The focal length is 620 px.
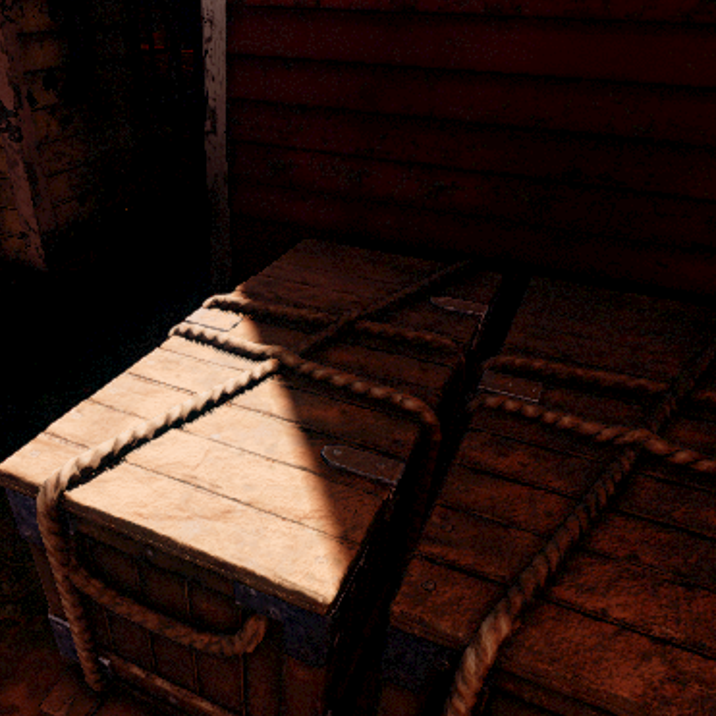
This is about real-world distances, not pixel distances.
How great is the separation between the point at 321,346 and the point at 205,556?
1011 millimetres

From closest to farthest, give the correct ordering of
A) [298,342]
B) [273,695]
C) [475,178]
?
[273,695]
[298,342]
[475,178]

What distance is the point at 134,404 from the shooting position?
1.82 metres

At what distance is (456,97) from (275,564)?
269 cm

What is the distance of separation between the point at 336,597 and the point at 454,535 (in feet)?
1.08

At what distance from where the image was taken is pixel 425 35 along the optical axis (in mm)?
3249

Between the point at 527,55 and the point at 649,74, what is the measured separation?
1.68 ft

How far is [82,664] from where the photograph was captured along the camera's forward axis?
5.79 ft

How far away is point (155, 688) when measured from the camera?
1.79 meters

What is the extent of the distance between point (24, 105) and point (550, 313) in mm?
3661

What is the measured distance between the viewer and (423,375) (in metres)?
2.12

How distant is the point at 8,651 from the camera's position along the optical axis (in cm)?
284

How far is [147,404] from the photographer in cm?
183

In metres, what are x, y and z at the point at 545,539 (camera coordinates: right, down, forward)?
(0.43, 0.43, 1.48)

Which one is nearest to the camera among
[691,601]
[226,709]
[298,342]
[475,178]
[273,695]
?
[691,601]

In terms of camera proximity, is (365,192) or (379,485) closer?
(379,485)

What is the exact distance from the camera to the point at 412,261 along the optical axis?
3.03 meters

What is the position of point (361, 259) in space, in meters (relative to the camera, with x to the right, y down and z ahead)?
(0.00, -0.44, 3.01)

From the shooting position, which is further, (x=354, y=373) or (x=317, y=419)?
(x=354, y=373)

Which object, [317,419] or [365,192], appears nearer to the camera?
[317,419]

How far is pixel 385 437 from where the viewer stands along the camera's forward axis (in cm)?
180

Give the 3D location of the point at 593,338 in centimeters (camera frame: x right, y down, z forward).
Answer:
(85, -5, 246)

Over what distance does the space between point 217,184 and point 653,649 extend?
3.46 metres
